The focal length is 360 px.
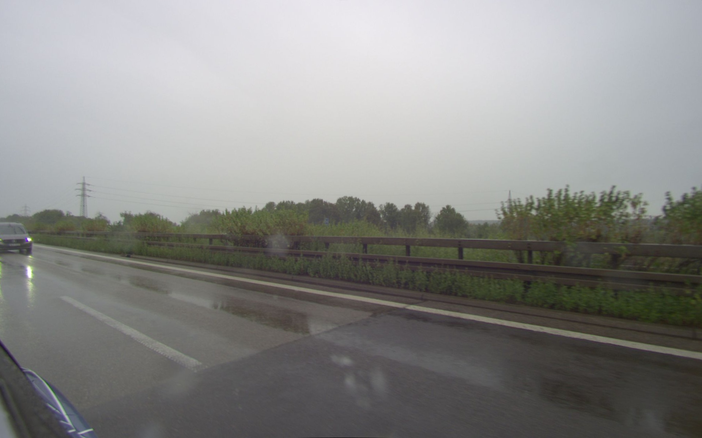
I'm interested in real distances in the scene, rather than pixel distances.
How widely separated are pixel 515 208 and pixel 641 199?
2019 millimetres

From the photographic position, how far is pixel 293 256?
1056cm

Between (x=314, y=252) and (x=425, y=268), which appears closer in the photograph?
(x=425, y=268)

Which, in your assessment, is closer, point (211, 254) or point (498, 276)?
point (498, 276)

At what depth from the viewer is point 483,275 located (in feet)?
23.0

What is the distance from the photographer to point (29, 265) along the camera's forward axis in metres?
14.4

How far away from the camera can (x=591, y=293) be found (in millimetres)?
5789

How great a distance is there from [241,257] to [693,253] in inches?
431

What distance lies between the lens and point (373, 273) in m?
8.71

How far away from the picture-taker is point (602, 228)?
19.9ft

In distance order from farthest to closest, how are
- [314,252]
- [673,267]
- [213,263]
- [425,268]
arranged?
[213,263], [314,252], [425,268], [673,267]

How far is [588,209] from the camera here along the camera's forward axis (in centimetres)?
609

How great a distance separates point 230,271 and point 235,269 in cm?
24

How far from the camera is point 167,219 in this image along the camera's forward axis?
1804 centimetres

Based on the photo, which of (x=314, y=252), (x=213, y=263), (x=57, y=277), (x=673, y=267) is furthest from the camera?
(x=213, y=263)

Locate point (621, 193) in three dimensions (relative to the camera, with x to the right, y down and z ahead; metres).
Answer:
(4.57, -0.40, 6.04)

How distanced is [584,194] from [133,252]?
1927 cm

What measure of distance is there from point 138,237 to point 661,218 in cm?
2096

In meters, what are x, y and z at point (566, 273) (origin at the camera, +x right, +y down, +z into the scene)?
(3.70, 0.92, 6.12)

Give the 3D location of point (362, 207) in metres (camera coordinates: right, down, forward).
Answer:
(0.55, -0.32, 11.71)

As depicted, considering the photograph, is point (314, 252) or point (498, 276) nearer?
point (498, 276)

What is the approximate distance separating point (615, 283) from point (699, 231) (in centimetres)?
143

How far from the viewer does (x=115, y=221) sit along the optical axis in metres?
22.1
